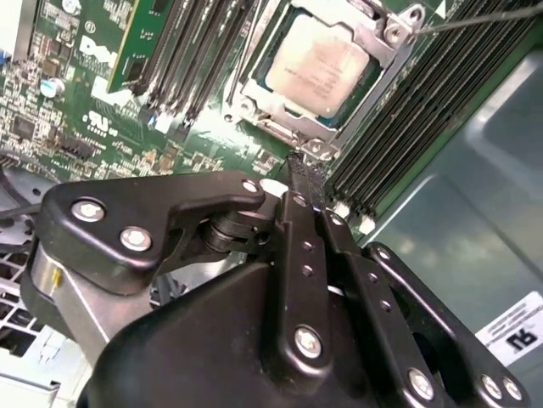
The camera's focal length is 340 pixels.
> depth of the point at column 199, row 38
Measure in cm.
16.8 cm.
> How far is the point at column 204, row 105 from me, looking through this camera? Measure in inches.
7.4 in.
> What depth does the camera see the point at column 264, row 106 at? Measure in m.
0.184 m.
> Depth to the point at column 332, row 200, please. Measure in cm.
20.6 cm.
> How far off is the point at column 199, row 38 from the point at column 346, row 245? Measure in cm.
12.7 cm.
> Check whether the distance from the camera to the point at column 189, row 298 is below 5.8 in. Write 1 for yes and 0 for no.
1
